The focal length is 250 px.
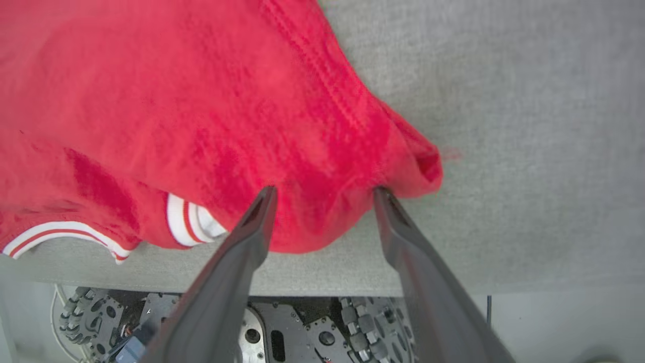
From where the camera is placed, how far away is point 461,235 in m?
0.13

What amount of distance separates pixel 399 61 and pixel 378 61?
10 mm

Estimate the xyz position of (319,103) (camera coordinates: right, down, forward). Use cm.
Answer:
(-0.1, -3.6, 11.4)

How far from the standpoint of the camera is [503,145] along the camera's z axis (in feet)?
0.39

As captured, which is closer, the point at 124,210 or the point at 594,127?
the point at 594,127

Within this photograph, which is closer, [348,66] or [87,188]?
[348,66]

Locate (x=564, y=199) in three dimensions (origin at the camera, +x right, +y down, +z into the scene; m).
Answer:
(0.123, 0.010, 0.120)

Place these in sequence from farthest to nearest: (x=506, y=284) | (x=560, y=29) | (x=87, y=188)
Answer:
(x=87, y=188) > (x=506, y=284) > (x=560, y=29)

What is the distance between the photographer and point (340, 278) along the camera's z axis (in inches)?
5.85

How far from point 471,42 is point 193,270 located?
8.59 inches

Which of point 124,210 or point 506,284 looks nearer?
point 506,284

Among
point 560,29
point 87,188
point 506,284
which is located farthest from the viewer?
point 87,188

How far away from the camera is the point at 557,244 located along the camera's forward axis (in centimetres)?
12.5

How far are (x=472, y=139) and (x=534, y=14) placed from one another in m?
0.06

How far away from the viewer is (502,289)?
0.14 m

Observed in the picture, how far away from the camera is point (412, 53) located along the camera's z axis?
118mm

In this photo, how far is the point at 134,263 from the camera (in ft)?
0.61

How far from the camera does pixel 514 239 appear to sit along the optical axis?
0.13 meters

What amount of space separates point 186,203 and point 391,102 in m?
0.13

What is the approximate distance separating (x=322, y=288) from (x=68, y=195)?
0.18 metres

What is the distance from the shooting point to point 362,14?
0.12 meters

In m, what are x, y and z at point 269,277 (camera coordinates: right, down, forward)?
(-0.034, 0.063, 0.160)
